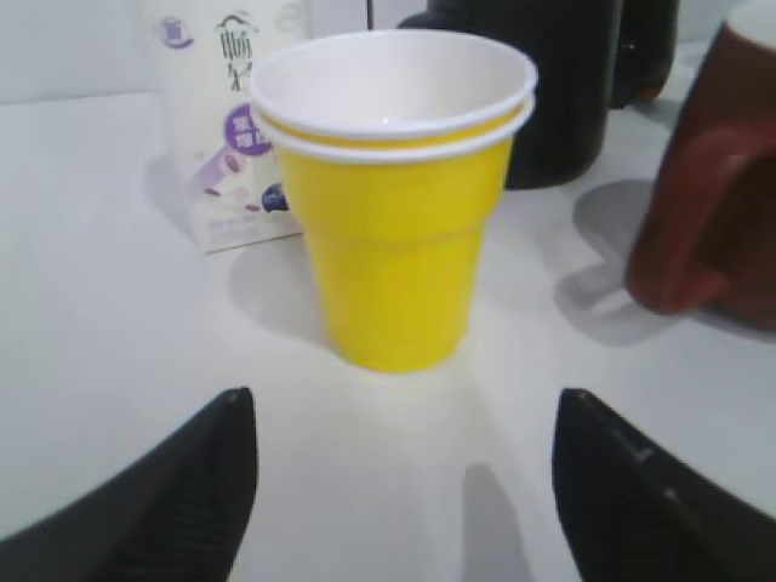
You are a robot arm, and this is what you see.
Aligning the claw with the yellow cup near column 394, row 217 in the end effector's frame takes 0.001 meters left and 0.038 meters up.
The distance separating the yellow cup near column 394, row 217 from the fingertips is 0.051 meters.
